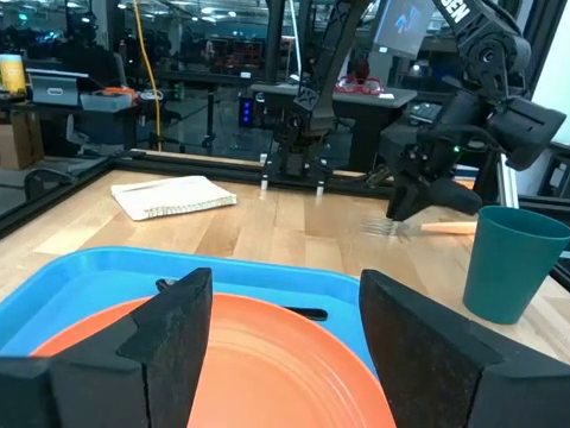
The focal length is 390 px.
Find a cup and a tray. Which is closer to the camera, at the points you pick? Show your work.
Cup: pixel (524, 238), depth ~ 36.9 cm
Tray: pixel (96, 278), depth ~ 41.9 cm
Comparison: 36.9 < 41.9
Answer: cup
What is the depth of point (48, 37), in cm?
338.9
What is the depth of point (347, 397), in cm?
28.0
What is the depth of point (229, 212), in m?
0.63
